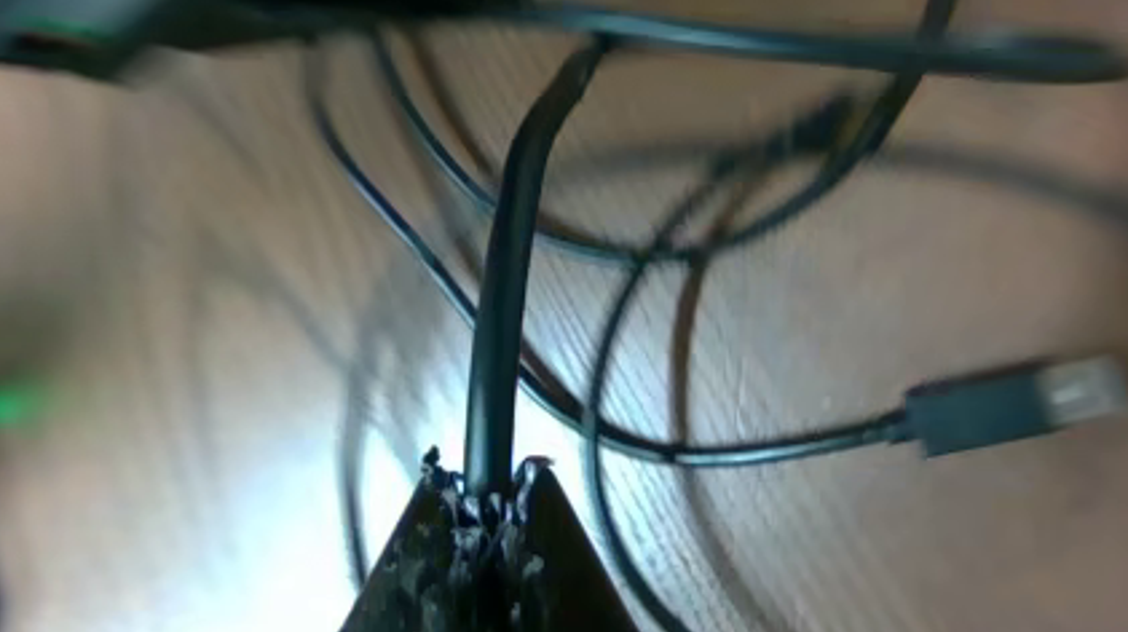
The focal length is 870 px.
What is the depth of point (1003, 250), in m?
0.195
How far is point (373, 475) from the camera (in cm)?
26.5
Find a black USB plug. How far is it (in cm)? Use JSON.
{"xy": [992, 408], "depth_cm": 19.0}
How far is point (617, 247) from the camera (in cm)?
23.6
